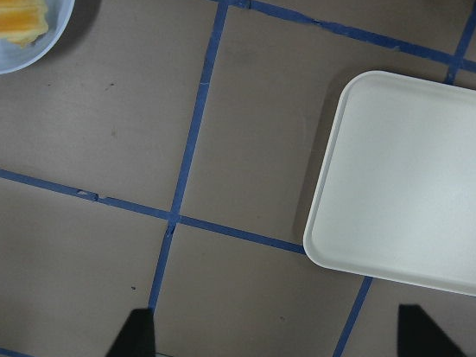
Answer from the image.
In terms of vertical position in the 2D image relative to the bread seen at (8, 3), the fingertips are further down.
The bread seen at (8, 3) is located 0.362 metres from the end effector's fingertips.
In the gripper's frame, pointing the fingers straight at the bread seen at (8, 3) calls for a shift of 0.223 metres to the left and 0.184 metres up.
